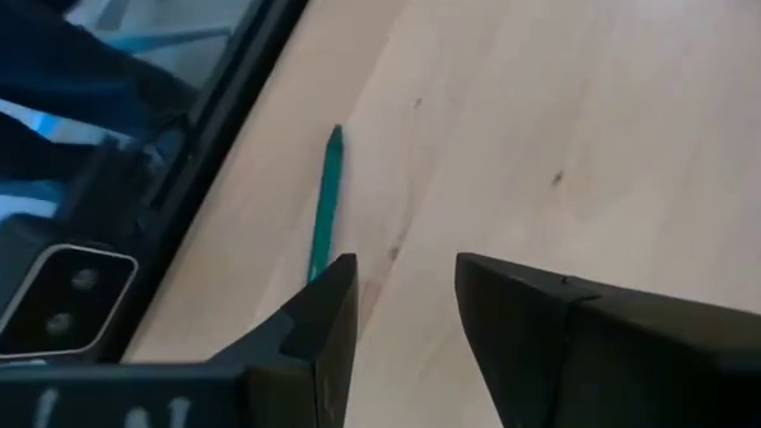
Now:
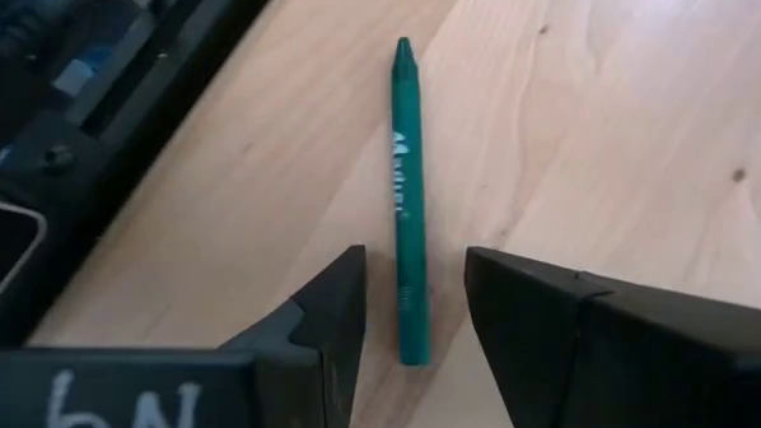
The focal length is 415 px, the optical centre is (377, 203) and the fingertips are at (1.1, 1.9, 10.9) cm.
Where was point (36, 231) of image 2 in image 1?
[132, 269]
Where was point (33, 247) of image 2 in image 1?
[132, 278]
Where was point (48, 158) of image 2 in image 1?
[136, 226]
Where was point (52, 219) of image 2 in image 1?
[140, 261]
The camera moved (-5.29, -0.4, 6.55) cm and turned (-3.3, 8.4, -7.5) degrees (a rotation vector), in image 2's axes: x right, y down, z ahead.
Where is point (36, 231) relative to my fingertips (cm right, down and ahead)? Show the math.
Match in image 1: (132, 269)
Lens distortion: small
Without the rotation = (132, 269) rotated by (3.3, -8.4, 7.5) degrees = (37, 211)
Parallax in y = 211 - 231 = -20 px
Pixels from centre = 211 - 203 = 8 px
Depth = (focal length × move down - pixels from centre × move ahead) / parallax = (415 × (-0.4) - 8 × 6.55) / (-20) = (-166 - 52.4) / (-20) = -218.4 / (-20) = 10.9 cm
Right of the camera = (x - centre x) × depth / focal length = (36 - 377) × 10.9 / 415 = -9.0 cm
Down from the camera = (y - centre y) × depth / focal length = (231 - 203) × 10.9 / 415 = 0.7 cm
From the fingertips = (right, down, depth) - fingertips = (-9.0, 0.7, 10.9) - (1.1, 1.9, 10.9) = (-10.1, -1.2, 0.0) cm
Between the fingers? no
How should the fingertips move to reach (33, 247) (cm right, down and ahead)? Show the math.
Match in image 1: (132, 278)
Lens distortion: small
Without the rotation = (132, 278) rotated by (3.3, -8.4, 7.5) degrees = (36, 220)
Parallax in y = 220 - 247 = -27 px
Pixels from centre = 220 - 203 = 17 px
Depth = (focal length × move down - pixels from centre × move ahead) / parallax = (415 × (-0.4) - 17 × 6.55) / (-27) = (-166 - 111.35) / (-27) = -277.35 / (-27) = 10.3 cm
Right of the camera ≈ -8.7 cm
Down from the camera ≈ 1.1 cm
From the fingertips = (right, down, depth) - fingertips = (-8.7, 1.1, 10.3) - (1.1, 1.9, 10.9) = (-9.8, -0.8, -0.6) cm
Between the fingers? no
